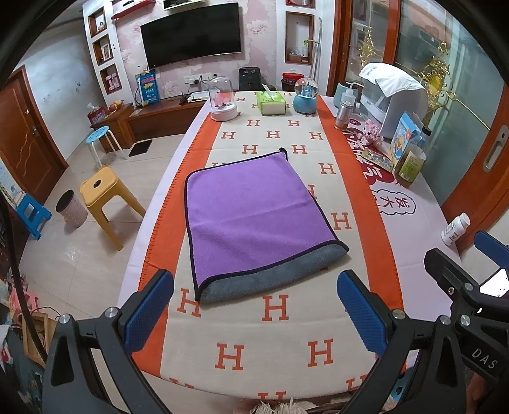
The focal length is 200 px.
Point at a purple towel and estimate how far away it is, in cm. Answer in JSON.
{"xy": [254, 210], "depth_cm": 42.4}
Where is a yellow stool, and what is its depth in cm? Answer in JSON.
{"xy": [105, 197], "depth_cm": 95.8}
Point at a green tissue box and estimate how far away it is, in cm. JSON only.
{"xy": [271, 103], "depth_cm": 65.7}
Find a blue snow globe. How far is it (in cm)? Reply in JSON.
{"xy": [305, 97], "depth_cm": 65.9}
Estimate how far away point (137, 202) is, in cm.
120.7
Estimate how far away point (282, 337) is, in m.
0.28
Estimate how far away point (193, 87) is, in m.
1.88
